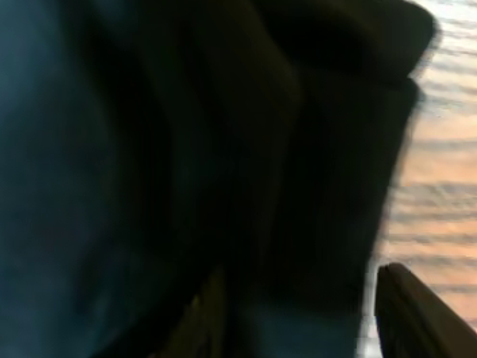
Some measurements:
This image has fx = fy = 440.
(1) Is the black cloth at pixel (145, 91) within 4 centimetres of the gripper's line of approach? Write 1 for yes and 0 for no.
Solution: 0
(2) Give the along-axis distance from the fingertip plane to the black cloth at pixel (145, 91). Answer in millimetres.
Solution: 40 millimetres
